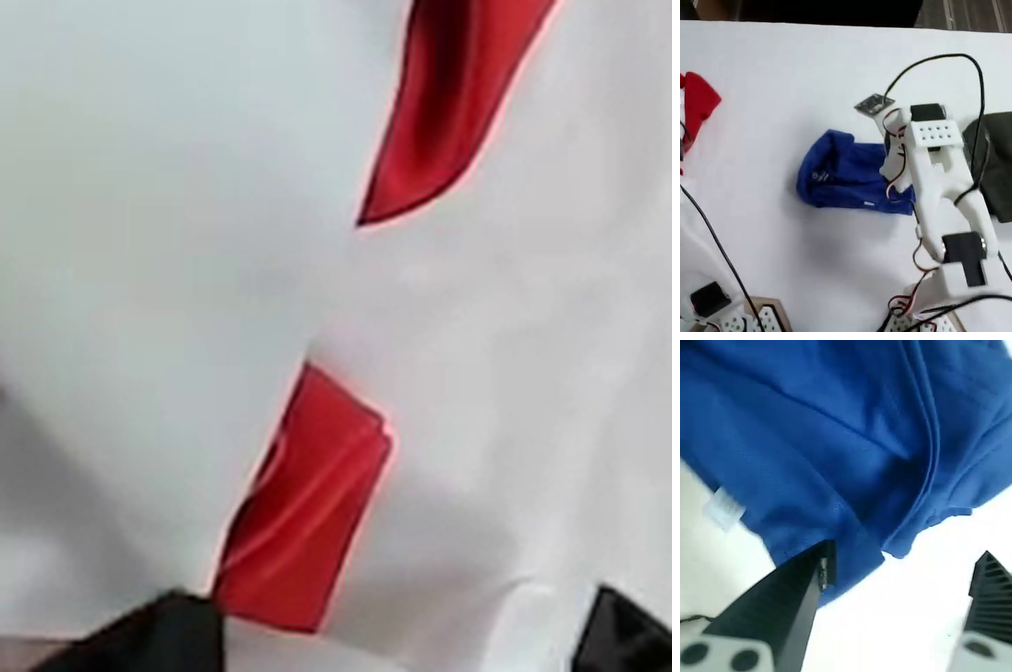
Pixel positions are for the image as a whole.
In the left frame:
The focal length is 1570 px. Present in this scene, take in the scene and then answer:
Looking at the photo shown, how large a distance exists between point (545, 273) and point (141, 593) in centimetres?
5.7

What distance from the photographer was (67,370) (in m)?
0.103

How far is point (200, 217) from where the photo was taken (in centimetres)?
10.9

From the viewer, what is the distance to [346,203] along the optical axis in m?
0.119

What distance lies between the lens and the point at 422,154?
0.138m

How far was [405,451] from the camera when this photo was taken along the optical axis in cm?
17.1

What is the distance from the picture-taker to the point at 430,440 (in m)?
0.170

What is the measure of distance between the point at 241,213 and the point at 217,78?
0.40 inches

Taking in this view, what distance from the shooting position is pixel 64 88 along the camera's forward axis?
0.324ft

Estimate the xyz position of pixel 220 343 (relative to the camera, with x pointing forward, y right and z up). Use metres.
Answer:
(0.114, -0.008, -0.001)

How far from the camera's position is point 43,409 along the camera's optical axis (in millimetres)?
103

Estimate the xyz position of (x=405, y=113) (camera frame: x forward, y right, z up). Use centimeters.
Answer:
(13.6, 0.6, 1.9)

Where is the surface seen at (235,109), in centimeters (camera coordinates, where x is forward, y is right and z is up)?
(10.8, -0.7, 1.5)

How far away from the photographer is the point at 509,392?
0.168 metres

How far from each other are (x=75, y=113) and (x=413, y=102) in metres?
0.043
